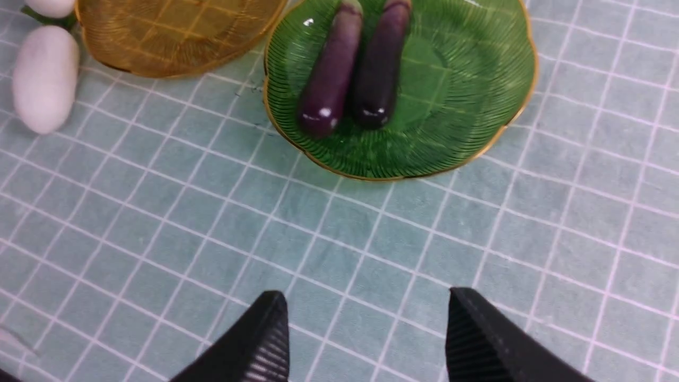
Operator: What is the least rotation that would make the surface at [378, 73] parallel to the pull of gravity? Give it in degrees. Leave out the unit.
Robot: 75
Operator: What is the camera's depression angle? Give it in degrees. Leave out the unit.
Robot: 66
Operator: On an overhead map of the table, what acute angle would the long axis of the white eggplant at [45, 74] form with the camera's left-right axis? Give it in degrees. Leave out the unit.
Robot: 87
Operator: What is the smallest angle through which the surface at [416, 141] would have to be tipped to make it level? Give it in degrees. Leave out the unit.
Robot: 5
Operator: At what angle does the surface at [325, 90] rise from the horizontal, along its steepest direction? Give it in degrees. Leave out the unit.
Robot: 18
